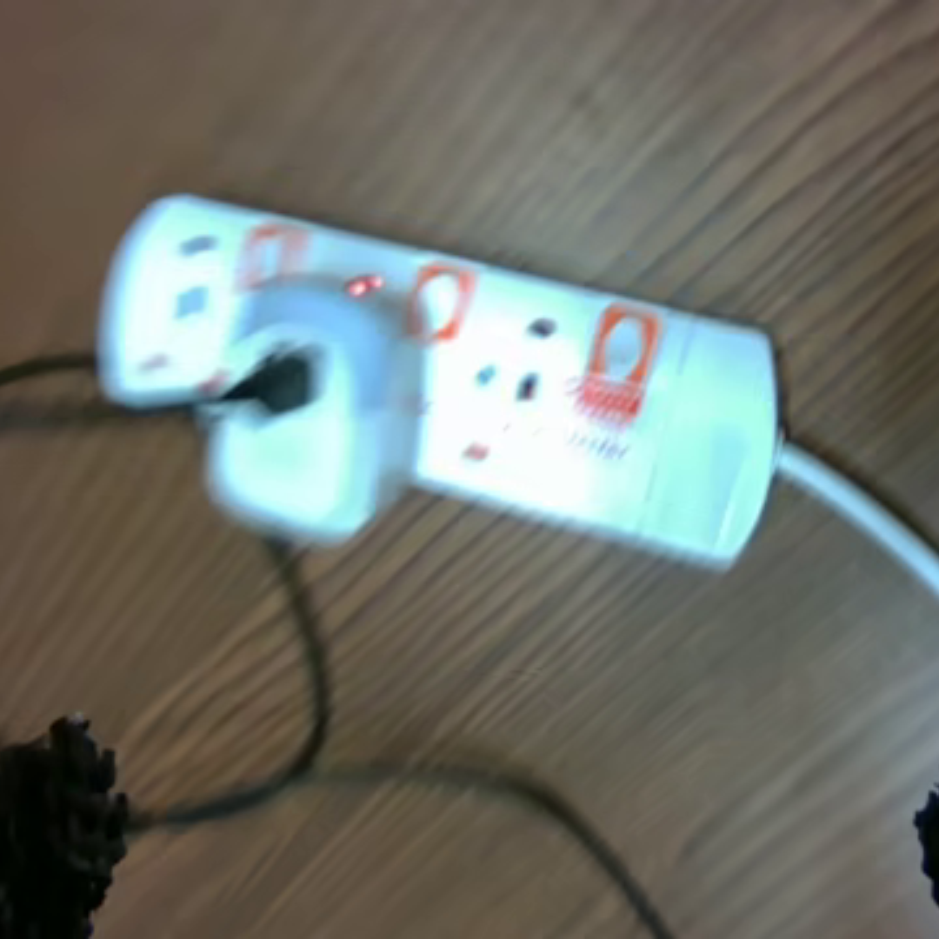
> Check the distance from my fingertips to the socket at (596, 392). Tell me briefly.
The fingertips are 15.2 centimeters from the socket at (596, 392).
